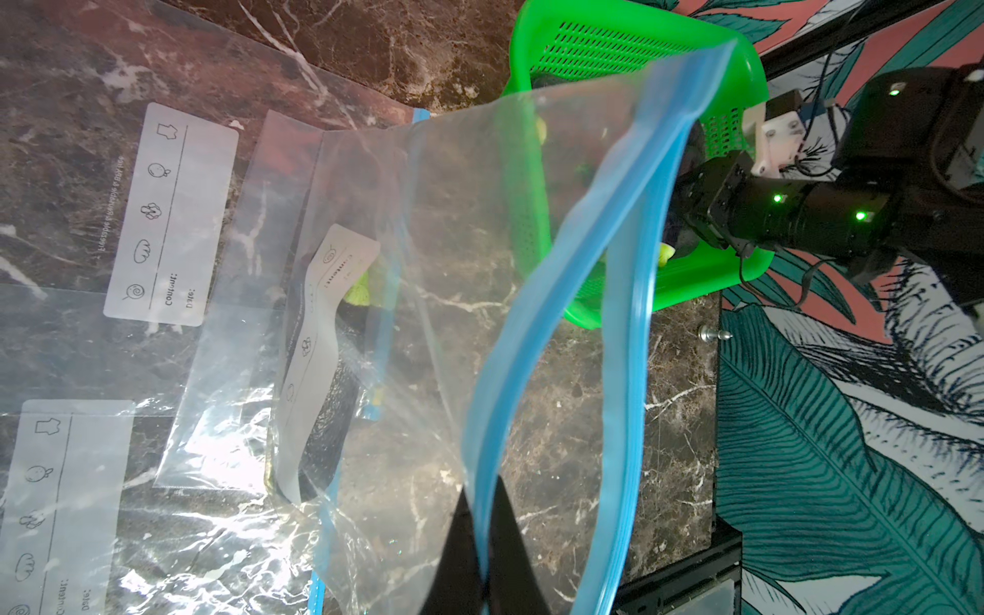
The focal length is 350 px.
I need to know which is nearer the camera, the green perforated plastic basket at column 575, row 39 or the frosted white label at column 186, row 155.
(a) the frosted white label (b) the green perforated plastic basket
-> a
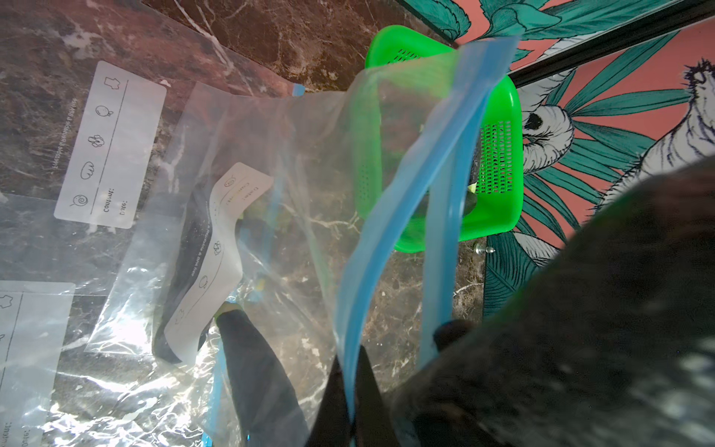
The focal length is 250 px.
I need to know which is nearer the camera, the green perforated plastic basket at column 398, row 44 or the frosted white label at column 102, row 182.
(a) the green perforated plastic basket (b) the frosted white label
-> b
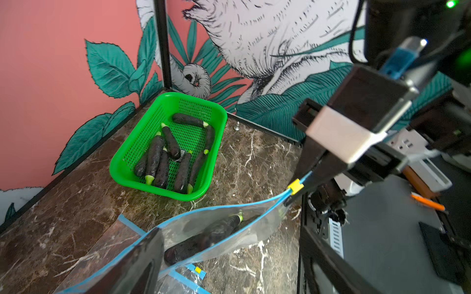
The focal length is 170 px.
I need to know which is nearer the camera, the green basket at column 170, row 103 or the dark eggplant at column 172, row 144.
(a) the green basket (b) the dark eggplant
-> b
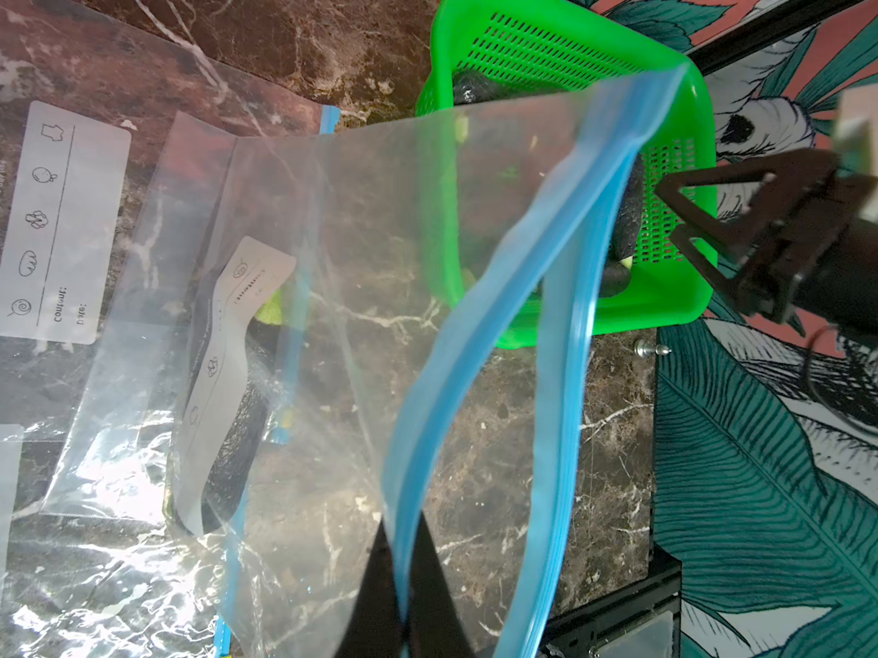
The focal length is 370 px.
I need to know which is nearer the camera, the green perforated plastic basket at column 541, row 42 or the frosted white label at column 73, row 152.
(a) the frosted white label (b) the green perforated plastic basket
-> a
